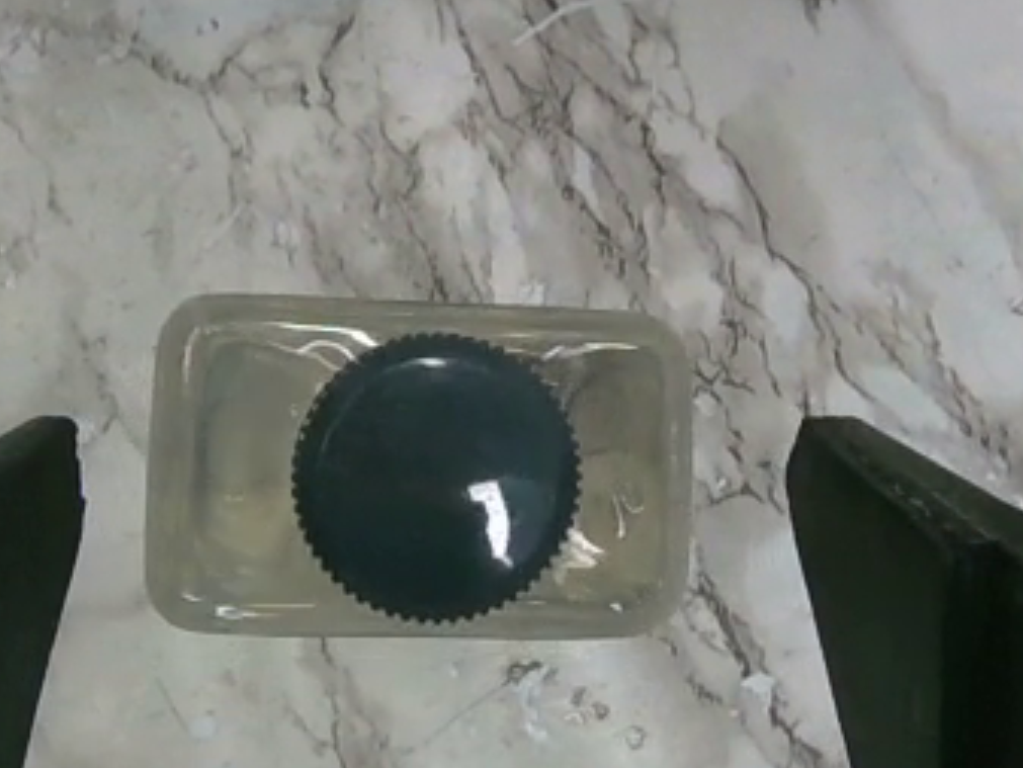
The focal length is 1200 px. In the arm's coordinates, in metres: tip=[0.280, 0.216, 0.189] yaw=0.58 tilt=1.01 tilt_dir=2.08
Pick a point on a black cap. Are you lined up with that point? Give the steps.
Black cap: at (435, 475)
Where the gripper would land if it went straight down: (436, 437)
Offset right in the picture ≈ -0.001 m
Offset up in the picture ≈ -0.005 m
Picture right, in the arm's axes = (cos(yaw), sin(yaw)) = (cos(0.58), sin(0.58)) = (0.836, 0.548)
Picture up, in the arm's axes = (-sin(yaw), cos(yaw)) = (-0.548, 0.836)
Move = offset right * picture right + offset up * picture up = -0.001 * (0.836, 0.548) + (-0.005) * (-0.548, 0.836) = (0.002, -0.005) m
New position = tip + move = (0.280, 0.216) + (0.002, -0.005) = (0.282, 0.211) m
Length of the move = sqrt(0.002^2 + (-0.005)^2) = 0.005 m
Lined up (within 0.02 m)? 0.005 < 0.02, so yes
